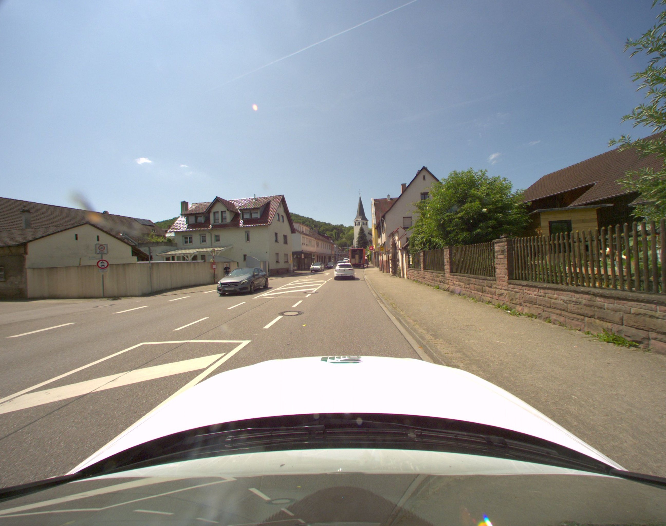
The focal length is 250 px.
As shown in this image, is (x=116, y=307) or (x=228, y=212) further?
(x=228, y=212)

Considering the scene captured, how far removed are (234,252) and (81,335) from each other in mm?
29209

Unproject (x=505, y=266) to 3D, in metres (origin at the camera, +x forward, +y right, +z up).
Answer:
(6.43, 4.33, -0.14)

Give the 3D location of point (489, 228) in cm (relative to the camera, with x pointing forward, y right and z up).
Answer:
(966, 588, 128)

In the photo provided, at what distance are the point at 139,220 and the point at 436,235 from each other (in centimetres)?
4783

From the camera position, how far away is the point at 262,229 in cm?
3331

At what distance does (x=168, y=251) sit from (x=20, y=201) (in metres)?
15.2

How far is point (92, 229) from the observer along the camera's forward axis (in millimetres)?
20676

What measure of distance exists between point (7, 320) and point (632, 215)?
18.5 meters

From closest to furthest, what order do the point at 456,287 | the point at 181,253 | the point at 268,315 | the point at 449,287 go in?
the point at 268,315
the point at 456,287
the point at 449,287
the point at 181,253

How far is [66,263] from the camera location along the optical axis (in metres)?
18.9

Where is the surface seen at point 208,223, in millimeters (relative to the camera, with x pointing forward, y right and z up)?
(34914, -18102, 5271)

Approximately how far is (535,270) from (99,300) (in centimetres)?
2093

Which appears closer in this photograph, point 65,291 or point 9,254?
point 65,291

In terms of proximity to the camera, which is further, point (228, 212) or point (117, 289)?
point (228, 212)

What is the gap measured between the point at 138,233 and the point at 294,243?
76.7 feet

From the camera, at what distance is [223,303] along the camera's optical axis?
1017 centimetres

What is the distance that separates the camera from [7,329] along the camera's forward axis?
7.24 m

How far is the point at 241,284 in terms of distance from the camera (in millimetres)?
13268

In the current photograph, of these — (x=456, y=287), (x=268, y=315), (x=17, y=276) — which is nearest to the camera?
(x=268, y=315)

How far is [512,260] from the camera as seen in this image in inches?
251

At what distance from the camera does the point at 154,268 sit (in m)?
16.6

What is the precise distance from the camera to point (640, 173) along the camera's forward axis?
384 centimetres
